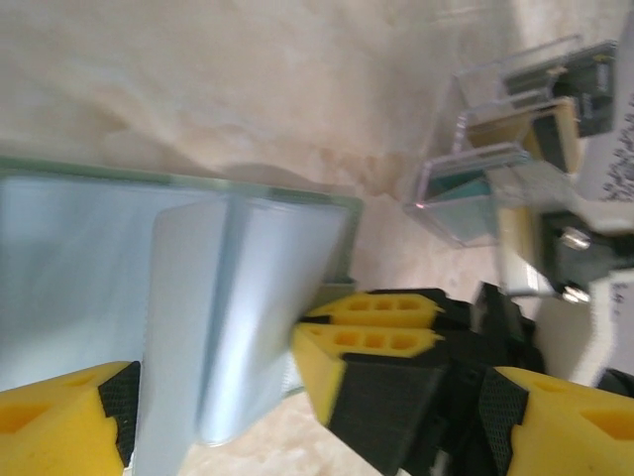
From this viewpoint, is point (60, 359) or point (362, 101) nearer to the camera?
point (60, 359)

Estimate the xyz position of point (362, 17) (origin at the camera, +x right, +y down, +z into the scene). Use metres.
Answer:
(0.023, -0.101, 0.174)

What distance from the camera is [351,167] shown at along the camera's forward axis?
0.638 ft

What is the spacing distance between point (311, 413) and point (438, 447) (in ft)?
0.304

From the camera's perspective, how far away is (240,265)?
14.7cm

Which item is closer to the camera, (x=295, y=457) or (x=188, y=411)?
(x=188, y=411)

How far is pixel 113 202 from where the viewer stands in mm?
115

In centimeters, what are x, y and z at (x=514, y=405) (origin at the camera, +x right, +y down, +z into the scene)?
(4.3, 3.4, 8.1)

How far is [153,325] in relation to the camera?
12.3 cm

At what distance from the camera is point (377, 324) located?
173mm

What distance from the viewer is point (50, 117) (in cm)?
9.9

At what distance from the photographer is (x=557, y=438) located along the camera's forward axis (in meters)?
0.067

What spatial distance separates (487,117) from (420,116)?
41mm

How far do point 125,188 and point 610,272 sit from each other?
0.483ft

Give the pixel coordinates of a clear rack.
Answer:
[443, 169]

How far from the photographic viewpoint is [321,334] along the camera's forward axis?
16.4 centimetres

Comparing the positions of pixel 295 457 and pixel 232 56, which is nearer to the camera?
pixel 232 56

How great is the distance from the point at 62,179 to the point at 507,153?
8.39 inches
